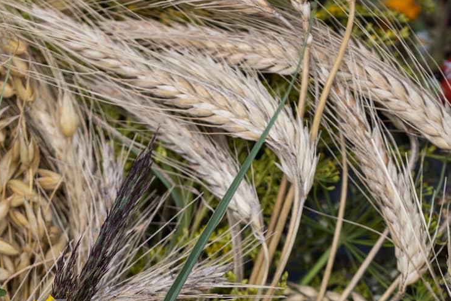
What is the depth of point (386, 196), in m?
0.65
